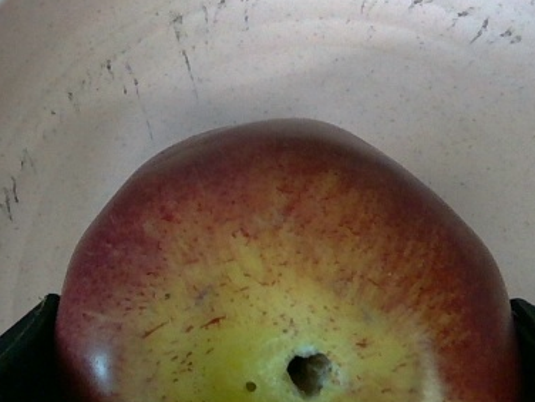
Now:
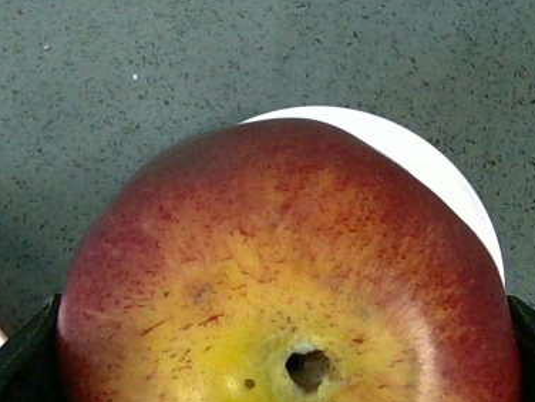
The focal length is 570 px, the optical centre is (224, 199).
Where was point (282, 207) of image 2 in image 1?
moved
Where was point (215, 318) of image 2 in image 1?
moved
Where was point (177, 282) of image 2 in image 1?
moved
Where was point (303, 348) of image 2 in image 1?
moved
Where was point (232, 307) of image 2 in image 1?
moved
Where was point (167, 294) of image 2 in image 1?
moved
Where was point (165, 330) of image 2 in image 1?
moved
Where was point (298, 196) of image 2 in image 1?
moved
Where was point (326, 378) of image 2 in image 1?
moved
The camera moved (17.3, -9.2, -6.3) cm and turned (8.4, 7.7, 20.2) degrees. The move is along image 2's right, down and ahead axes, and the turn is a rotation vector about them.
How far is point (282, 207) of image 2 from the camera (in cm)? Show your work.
In image 1: it moved, so can't triangulate
Depth ≈ 7.7 cm
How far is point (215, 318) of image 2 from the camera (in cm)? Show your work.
In image 1: it moved, so can't triangulate
Depth ≈ 7.4 cm
